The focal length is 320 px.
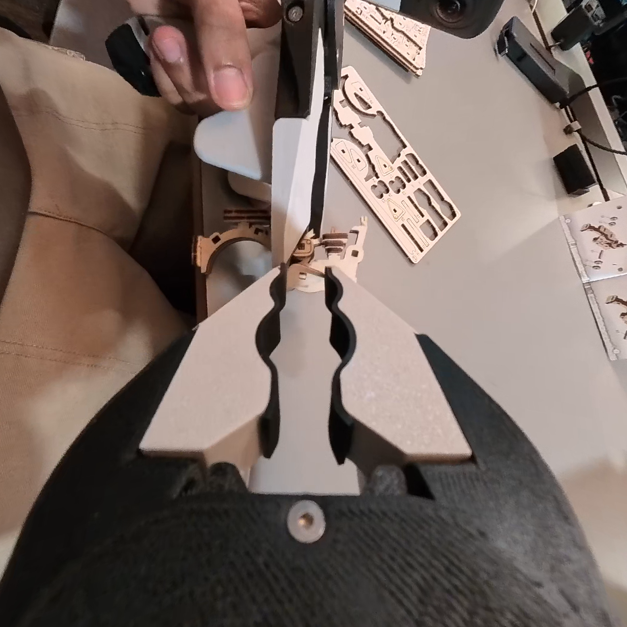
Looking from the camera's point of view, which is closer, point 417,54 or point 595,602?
point 595,602

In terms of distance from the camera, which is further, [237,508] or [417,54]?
[417,54]

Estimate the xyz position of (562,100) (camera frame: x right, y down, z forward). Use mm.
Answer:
(375, -324, 481)

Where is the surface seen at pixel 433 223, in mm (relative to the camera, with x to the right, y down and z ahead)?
(102, -78, 277)

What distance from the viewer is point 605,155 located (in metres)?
0.54

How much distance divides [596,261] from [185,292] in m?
0.45

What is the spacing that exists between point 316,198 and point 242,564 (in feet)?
0.54

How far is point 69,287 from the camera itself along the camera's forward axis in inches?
7.94

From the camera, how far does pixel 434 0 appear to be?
0.16 m

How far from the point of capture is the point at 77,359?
20.0cm

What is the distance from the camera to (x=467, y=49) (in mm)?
398

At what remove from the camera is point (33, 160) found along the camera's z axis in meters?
0.20

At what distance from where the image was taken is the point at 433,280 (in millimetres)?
264

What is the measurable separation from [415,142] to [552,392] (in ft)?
0.85

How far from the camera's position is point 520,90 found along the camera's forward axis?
44.2 cm

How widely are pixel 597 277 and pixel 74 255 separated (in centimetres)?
50.6

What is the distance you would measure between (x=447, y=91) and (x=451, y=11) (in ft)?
0.74

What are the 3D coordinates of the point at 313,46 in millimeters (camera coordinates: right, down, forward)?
(0, -106, 123)

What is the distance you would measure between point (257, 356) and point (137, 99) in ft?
0.99

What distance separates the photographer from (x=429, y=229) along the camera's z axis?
0.909ft
